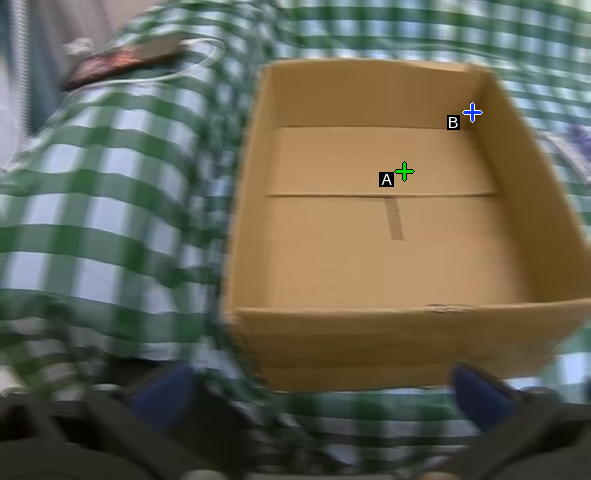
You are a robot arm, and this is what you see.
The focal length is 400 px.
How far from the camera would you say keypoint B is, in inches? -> 19.0 inches
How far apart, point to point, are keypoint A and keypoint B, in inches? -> 5.6 inches
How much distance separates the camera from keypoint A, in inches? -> 18.1 inches
